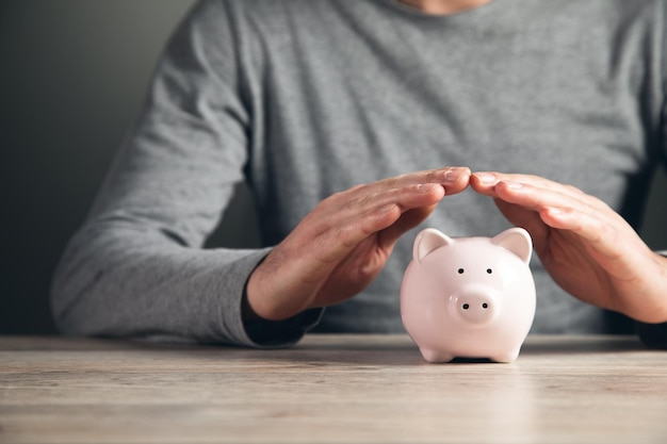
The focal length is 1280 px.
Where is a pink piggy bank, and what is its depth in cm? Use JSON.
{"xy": [469, 295], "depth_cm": 83.4}
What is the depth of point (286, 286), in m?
0.932
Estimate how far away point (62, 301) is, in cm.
120.4
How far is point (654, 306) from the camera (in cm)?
95.0
